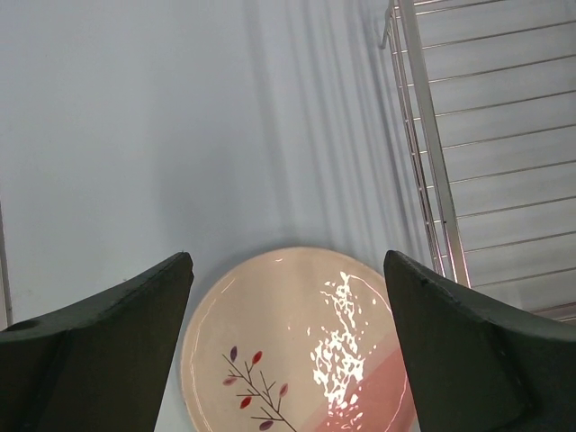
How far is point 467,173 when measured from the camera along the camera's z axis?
0.32 meters

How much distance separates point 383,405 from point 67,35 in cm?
43.9

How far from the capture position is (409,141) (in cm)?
31.8

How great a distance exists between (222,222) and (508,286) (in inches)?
10.29

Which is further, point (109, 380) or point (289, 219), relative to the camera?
point (289, 219)

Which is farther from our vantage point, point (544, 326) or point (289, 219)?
point (289, 219)

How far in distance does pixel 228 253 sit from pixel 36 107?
0.22 meters

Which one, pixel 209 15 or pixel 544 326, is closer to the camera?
pixel 544 326

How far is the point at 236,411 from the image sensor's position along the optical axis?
300 millimetres

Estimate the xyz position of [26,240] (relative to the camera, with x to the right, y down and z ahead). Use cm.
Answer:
(-23.8, 2.0, 31.3)

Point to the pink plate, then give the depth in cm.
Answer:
(297, 351), 30.4 cm

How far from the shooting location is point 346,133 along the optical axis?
1.044 feet

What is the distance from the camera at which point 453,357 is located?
8.8 centimetres

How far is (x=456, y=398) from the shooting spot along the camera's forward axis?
0.09m

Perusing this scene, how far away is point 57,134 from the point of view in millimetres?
318

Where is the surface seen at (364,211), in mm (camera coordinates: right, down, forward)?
(66, -7, 315)

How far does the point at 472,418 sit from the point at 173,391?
0.29m

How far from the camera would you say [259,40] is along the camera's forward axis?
1.059 ft
